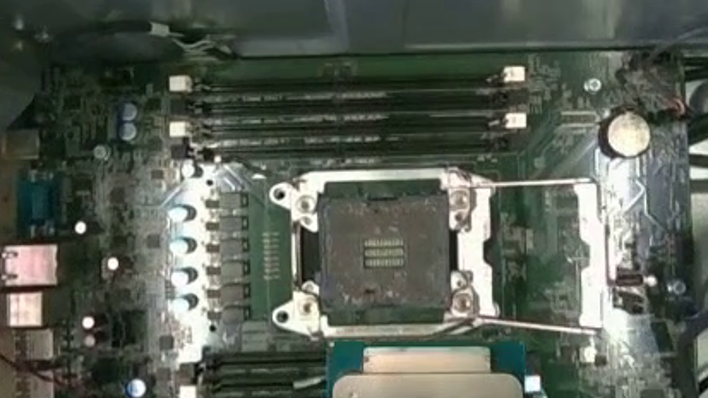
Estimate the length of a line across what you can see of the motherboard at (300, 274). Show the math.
Actual size ≈ 28.6 cm
Edge pixels: (57, 281), (687, 265)
Apparent size = √((687 − 57)² + (281 − 265)²) = 630 px
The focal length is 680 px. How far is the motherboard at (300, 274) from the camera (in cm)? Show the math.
Depth = focal length × actual size ÷ apparent size = 680 × 28.6 ÷ 630 = 30.9 cm
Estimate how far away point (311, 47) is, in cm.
30.4
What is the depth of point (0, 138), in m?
0.287
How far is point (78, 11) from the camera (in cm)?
24.0
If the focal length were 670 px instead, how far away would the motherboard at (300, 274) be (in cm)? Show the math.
Depth = focal length × actual size ÷ apparent size = 670 × 28.6 ÷ 630 = 30.4 cm
